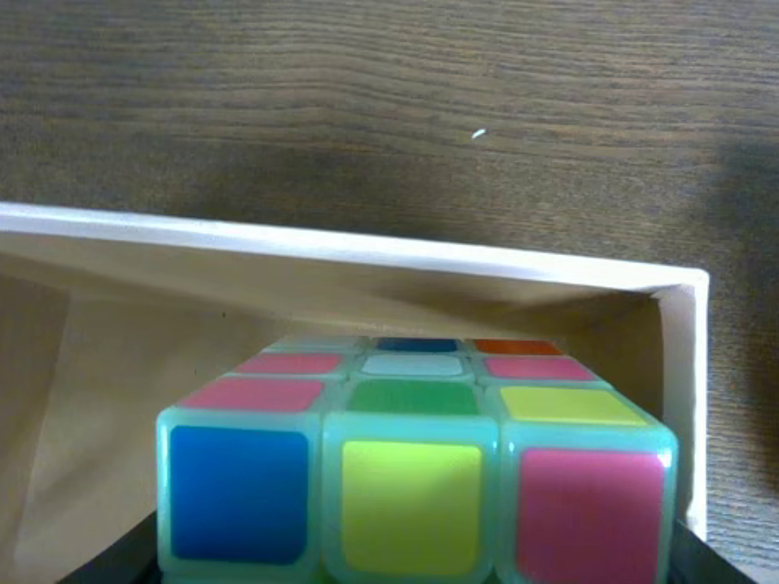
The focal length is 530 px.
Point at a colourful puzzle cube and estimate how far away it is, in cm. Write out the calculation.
Pixel: (237, 437)
Edges: (159, 475), (318, 480)
Apparent span = √((318 − 159)² + (480 − 475)²) = 159 px
Physical span ≈ 1.8 cm
Depth = focal length × physical span / apparent span = 530 × 1.8 / 159 = 6.0 cm
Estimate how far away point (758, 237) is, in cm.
18.8
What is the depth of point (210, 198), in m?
0.206
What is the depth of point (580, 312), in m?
0.116
